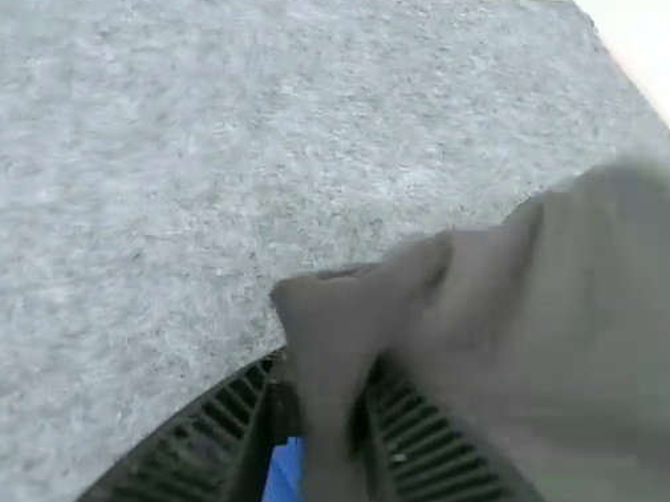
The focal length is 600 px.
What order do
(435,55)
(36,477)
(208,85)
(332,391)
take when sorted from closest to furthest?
(332,391), (36,477), (208,85), (435,55)

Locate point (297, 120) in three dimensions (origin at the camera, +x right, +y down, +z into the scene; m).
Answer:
(-0.018, -0.062, 0.289)

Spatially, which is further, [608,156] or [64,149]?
[608,156]

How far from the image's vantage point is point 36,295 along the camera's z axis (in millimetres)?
195

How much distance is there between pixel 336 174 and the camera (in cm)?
28.0

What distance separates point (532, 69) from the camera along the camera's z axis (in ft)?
1.32

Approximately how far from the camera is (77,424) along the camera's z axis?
0.591ft

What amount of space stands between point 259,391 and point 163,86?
18.9 cm

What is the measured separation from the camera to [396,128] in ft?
1.03

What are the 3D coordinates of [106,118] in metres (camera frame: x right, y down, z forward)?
(-0.092, -0.053, 0.243)

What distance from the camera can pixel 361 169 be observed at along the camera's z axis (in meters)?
0.29

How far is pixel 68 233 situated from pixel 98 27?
10.9cm

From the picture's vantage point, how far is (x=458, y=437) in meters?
0.10

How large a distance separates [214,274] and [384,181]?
0.10 metres

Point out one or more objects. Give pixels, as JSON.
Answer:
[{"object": "olive shirt", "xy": [580, 335]}]

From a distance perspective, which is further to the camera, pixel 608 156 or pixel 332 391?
pixel 608 156

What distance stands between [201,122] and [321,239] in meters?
0.07

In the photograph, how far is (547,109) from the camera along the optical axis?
385mm
